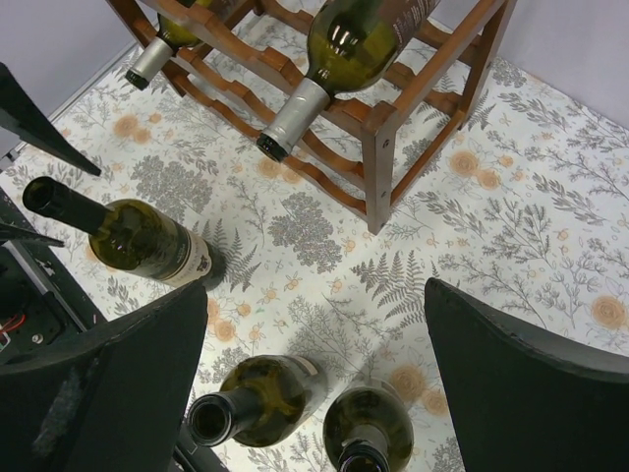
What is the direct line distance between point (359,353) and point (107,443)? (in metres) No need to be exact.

0.45 m.

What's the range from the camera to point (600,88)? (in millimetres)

517 mm.

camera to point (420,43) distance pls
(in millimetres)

625 mm.

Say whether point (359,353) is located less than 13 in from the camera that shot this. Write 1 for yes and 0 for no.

0

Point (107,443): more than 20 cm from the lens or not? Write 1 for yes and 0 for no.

0

